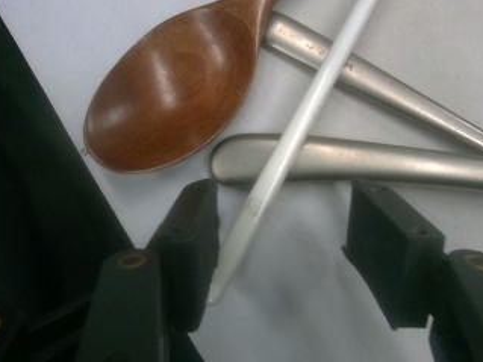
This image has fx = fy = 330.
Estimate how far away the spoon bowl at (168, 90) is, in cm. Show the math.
Actual span ≈ 3.9 cm
Opposite edges: (143, 37), (228, 121)
Span in pixels = √((228 − 143)² + (121 − 37)²) = 120 px
Distance = focal length × actual span ÷ span in pixels = 330 × 3.9 ÷ 120 = 10.7 cm
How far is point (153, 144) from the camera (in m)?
0.099
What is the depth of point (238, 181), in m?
0.114
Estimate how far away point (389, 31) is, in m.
0.120
